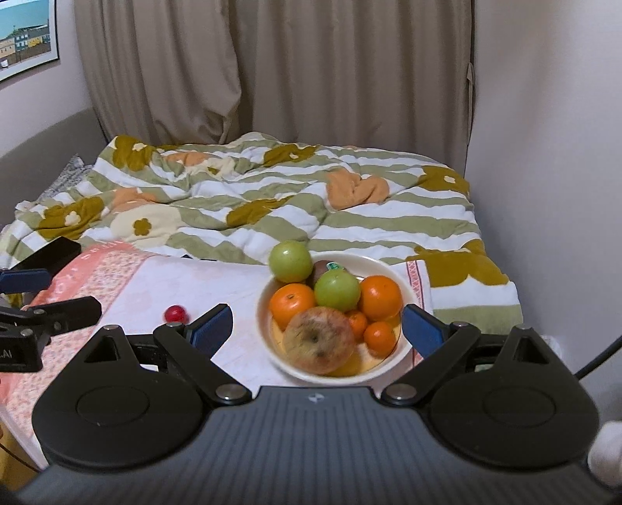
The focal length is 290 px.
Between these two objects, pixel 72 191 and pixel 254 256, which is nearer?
pixel 254 256

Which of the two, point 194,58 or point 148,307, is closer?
point 148,307

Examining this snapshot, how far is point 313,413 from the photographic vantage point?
0.167 ft

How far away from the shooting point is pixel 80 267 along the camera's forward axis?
437mm

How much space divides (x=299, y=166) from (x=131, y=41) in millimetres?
1234

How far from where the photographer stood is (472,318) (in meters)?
0.467

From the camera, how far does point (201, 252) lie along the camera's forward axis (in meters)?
0.753

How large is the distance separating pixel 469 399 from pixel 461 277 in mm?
531

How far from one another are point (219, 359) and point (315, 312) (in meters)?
0.143

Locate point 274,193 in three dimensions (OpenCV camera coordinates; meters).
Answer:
(-0.136, -0.153, 0.971)

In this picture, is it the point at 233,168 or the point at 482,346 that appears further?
the point at 233,168

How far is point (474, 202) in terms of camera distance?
1136mm

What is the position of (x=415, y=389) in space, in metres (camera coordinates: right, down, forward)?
(0.023, 0.035, 0.058)

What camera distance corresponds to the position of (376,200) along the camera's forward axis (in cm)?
92.6

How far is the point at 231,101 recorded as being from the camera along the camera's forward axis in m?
1.232

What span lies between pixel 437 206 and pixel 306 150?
2.183 feet

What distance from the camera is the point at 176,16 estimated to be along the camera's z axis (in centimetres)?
100.1
